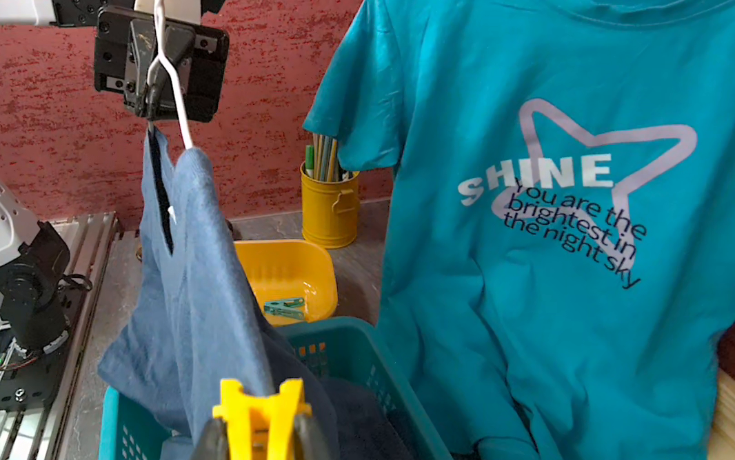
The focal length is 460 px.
Can you tell if the spot at pixel (576, 85) is more than 30 in away from the camera? Return a boolean. False
Can you tell if the spot at pixel (65, 287) is more than 20 in away from the camera? Return a boolean. True
Can you tell if the spot at pixel (616, 171) is more than 40 in away from the camera? Return a boolean. False
Can you tell if the spot at pixel (130, 254) is more than 71 in away from the camera? Return a boolean. False
Can you tell if the spot at pixel (441, 48) is more than 10 in away from the camera? Return a boolean. True
Can you tell if the spot at pixel (718, 103) is more than 30 in away from the camera? Return a boolean. False
How far from the spot at pixel (718, 103) is the spot at pixel (224, 448), in inches? About 18.8 in
How far away does the spot at pixel (224, 448) sit from the point where this was shot, in inches? About 3.2 in
